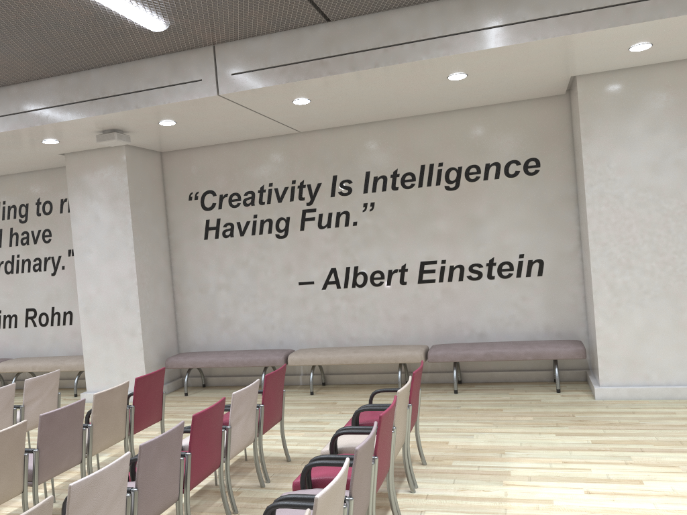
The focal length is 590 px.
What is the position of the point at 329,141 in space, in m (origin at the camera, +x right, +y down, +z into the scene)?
(-0.19, -1.59, 8.13)

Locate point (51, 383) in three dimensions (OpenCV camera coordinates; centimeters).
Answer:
(-290, 125, 590)

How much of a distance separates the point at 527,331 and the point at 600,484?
3.26m

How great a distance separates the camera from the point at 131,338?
322 inches

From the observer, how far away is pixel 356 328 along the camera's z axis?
8129 millimetres

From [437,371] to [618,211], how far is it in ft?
9.89

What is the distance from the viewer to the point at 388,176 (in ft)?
26.0

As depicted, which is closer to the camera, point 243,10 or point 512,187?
point 243,10

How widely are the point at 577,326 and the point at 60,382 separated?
25.7 ft

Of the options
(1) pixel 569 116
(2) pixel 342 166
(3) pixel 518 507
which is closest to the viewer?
(3) pixel 518 507

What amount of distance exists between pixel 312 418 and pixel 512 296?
294cm

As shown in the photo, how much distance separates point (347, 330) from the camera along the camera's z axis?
26.8 feet

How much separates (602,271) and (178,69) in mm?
4940

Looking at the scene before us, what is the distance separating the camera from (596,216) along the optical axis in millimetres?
6419

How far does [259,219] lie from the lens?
8468 millimetres

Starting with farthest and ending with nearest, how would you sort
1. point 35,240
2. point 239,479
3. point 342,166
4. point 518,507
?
point 35,240 → point 342,166 → point 239,479 → point 518,507

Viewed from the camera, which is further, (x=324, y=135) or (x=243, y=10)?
(x=324, y=135)

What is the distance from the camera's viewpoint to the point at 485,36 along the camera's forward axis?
17.0ft

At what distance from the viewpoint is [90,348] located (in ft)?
27.4

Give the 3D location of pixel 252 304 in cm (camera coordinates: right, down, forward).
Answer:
(-131, 66, 856)

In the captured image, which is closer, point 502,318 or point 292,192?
point 502,318

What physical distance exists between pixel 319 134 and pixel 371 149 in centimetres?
78

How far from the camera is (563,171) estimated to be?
729 centimetres
